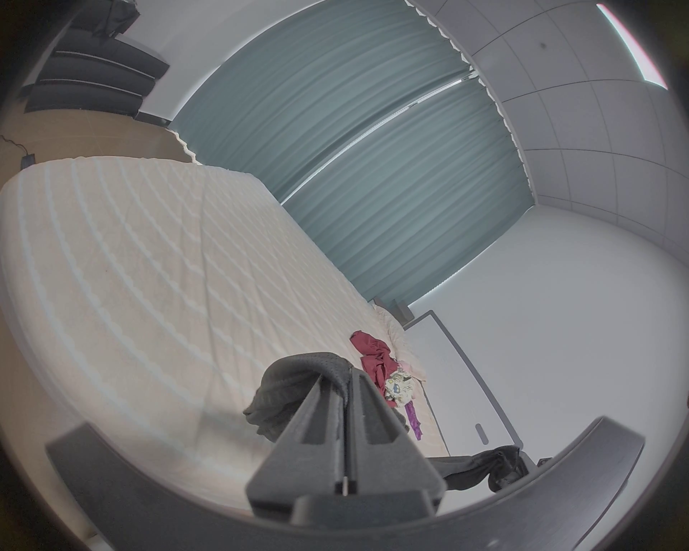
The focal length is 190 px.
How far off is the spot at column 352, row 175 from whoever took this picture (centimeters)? 157.3
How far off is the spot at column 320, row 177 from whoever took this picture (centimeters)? 156.2
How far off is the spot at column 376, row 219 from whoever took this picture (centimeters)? 175.5
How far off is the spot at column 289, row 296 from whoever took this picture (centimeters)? 67.3
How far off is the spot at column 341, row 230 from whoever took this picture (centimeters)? 178.3
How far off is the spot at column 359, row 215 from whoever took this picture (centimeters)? 173.4
